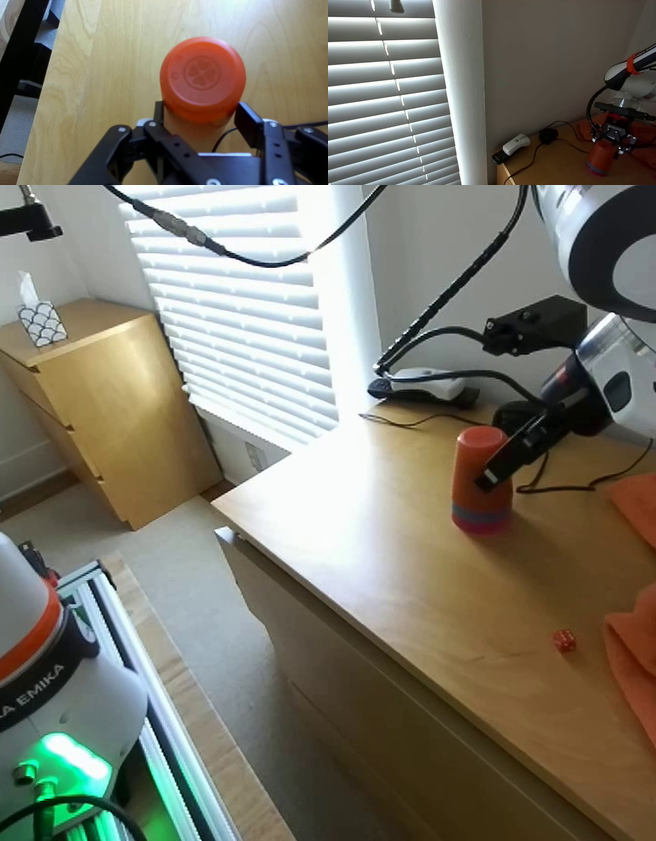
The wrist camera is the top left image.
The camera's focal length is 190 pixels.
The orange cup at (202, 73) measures 2.5 inches across.
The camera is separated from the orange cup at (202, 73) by 5.5 inches.
